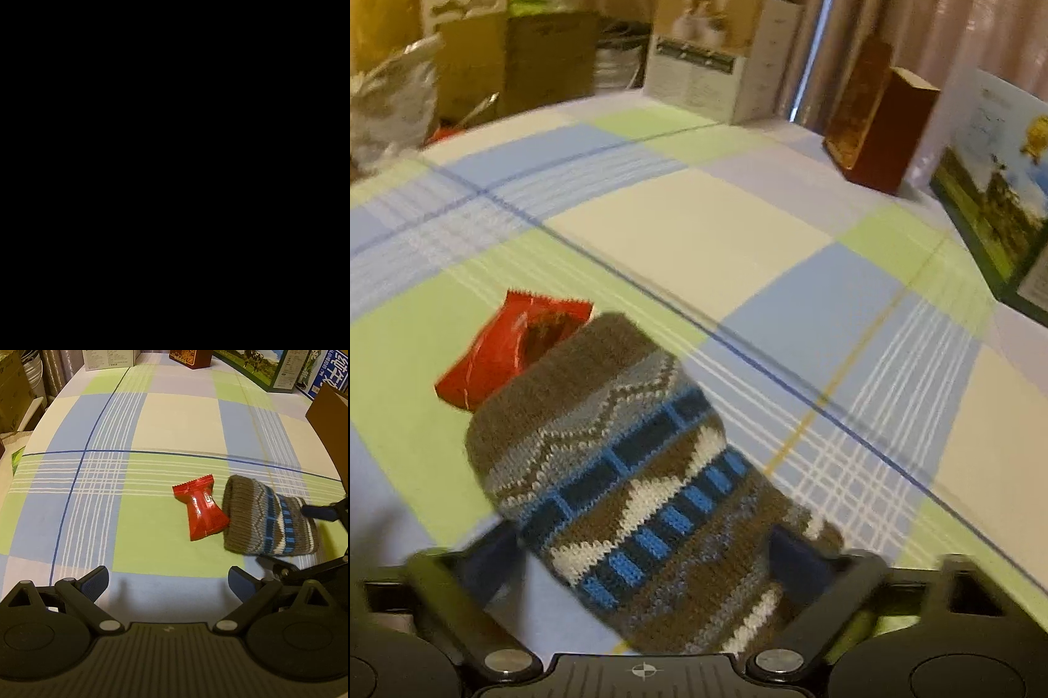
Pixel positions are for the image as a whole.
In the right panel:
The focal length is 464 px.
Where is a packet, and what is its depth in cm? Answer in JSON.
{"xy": [514, 352], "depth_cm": 18.5}
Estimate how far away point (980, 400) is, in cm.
24.8
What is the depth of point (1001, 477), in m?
0.214
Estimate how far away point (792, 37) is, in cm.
42.8
